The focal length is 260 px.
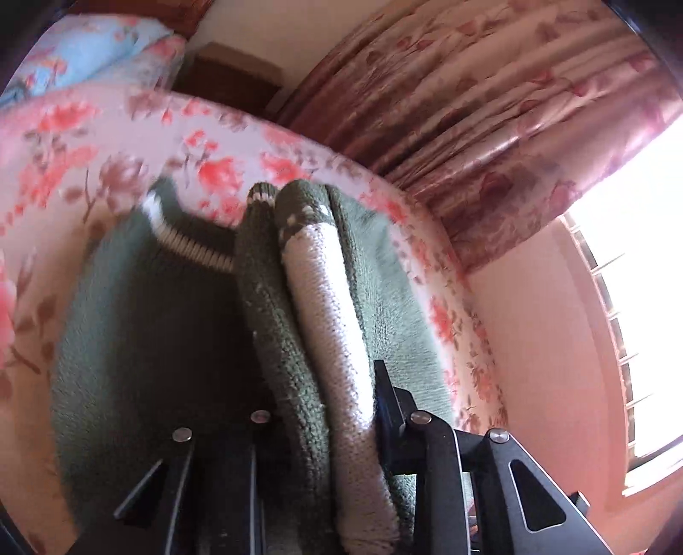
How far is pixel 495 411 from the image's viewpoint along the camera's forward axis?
43.1 centimetres

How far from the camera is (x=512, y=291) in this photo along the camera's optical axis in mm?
521

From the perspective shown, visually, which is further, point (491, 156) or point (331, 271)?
point (491, 156)

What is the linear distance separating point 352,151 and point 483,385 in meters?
0.778

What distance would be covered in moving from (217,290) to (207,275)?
0.043ft

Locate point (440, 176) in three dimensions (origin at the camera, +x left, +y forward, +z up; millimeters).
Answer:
(-227, 511, 268)

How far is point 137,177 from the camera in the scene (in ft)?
0.511

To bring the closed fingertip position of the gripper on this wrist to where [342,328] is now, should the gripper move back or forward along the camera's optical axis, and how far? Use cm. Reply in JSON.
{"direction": "back", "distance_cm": 4.0}

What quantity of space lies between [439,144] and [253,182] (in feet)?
1.623

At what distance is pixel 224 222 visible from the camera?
7.99 inches

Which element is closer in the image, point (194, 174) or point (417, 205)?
point (194, 174)

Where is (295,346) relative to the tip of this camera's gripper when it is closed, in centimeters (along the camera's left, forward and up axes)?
(1.5, -4.2, 1.8)

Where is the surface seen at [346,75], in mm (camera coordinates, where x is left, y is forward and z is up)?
(-32, 848, 974)

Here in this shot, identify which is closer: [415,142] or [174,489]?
[174,489]

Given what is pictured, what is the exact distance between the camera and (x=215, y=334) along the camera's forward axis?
145 mm

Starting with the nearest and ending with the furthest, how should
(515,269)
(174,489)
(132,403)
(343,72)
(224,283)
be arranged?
(174,489), (132,403), (224,283), (515,269), (343,72)

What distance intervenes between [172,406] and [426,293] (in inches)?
14.42

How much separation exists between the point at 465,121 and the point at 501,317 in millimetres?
478

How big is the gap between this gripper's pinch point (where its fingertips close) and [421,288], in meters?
0.291

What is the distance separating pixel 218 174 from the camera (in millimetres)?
218

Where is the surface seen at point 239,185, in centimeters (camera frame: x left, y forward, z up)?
(9.9, 23.1, 11.0)

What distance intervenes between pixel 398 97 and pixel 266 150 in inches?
25.51

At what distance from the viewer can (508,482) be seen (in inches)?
1.74

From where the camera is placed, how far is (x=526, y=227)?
48.0 cm

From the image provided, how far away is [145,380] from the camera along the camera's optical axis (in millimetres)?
107

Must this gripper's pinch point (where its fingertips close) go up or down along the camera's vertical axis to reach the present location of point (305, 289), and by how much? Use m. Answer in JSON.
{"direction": "up", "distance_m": 0.037}

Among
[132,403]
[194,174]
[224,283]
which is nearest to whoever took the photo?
[132,403]
